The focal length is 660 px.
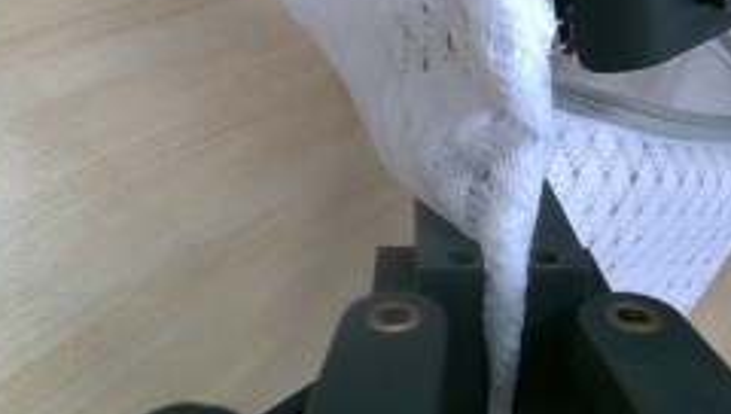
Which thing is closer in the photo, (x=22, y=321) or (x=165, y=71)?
(x=22, y=321)

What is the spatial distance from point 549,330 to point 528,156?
0.021 metres

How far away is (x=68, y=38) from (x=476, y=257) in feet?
0.273

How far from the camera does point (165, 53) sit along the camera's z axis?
0.129m

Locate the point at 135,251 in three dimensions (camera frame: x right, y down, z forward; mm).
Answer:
(-40, 8, 119)

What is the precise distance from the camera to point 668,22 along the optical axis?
101 mm

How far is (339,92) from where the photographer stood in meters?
0.156

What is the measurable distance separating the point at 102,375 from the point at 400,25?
0.245ft

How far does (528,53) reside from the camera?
7.8 cm

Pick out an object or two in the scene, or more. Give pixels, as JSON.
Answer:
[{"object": "white mesh laundry bag", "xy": [437, 1]}]

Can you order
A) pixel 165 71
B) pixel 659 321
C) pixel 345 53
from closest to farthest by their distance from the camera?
pixel 659 321, pixel 345 53, pixel 165 71

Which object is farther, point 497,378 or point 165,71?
point 165,71

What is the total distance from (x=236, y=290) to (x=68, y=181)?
0.036m

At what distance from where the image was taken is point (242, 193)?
0.442ft

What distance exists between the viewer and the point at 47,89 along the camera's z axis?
0.376 ft

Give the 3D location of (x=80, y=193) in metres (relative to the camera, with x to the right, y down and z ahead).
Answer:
(-0.048, -0.003, 0.115)

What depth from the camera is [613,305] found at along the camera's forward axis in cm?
7.2

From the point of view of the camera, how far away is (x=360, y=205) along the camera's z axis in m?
0.153
